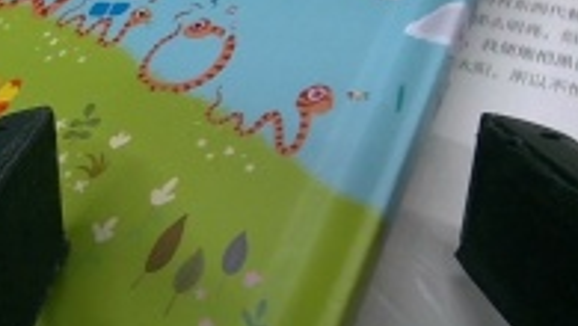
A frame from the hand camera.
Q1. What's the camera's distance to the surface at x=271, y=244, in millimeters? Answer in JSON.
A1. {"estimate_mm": 85}

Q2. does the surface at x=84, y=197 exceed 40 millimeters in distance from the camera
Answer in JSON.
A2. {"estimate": true}

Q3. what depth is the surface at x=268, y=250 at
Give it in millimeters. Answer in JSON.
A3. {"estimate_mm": 84}

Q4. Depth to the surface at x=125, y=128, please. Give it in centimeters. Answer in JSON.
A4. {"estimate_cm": 10.2}

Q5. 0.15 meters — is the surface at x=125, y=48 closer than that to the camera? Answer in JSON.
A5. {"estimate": true}

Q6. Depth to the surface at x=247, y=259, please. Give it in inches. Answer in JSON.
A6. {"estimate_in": 3.3}

